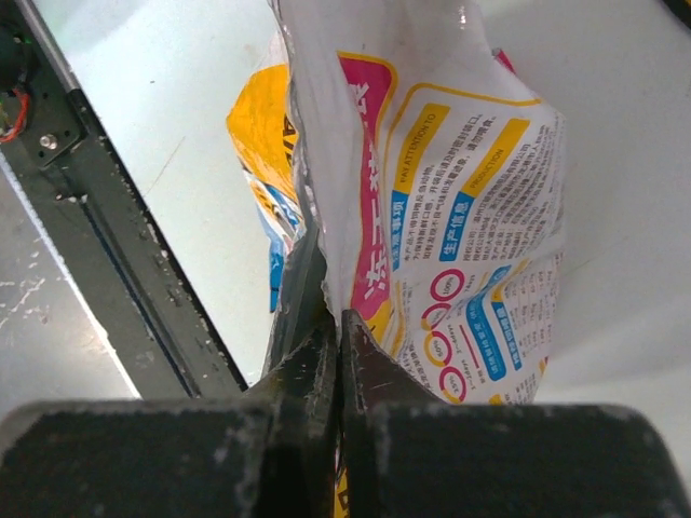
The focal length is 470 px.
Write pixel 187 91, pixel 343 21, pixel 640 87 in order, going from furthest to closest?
pixel 187 91, pixel 640 87, pixel 343 21

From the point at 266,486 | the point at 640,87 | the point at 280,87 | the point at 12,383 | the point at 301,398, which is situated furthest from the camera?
the point at 12,383

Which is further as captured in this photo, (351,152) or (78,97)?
(78,97)

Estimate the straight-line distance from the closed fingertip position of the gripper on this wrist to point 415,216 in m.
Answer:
0.064

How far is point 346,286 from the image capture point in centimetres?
13.3

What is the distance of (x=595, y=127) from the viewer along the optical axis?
0.326 m

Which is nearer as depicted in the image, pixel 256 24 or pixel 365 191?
pixel 365 191

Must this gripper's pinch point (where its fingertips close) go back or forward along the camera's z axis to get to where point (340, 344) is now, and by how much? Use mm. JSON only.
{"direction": "back", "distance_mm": 41}

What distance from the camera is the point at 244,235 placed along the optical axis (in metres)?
0.422

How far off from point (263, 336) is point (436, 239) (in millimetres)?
279

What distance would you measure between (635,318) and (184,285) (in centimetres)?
38.9

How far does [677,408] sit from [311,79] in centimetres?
38.9

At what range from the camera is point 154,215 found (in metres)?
0.442

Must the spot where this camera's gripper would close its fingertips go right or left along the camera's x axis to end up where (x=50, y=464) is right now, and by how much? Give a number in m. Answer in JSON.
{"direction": "left", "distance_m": 0.018}

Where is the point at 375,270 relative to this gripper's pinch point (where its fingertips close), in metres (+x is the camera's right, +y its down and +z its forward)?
(0.012, -0.014, 0.003)

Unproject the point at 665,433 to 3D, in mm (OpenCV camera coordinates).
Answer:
(250, 136, 362)

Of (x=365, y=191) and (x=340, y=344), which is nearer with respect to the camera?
(x=340, y=344)

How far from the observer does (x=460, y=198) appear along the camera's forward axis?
0.644 ft

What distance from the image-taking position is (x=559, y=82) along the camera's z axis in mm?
325

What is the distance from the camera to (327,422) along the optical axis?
0.071m

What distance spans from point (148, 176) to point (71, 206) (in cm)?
9.6

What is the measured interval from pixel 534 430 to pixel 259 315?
16.49 inches

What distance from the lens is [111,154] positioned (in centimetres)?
43.8

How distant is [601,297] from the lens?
351 millimetres

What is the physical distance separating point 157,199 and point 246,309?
0.134m

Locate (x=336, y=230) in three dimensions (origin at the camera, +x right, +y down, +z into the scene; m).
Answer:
(-0.003, -0.008, 0.126)

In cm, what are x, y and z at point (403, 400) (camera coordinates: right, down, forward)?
(0.9, 2.3, 7.7)
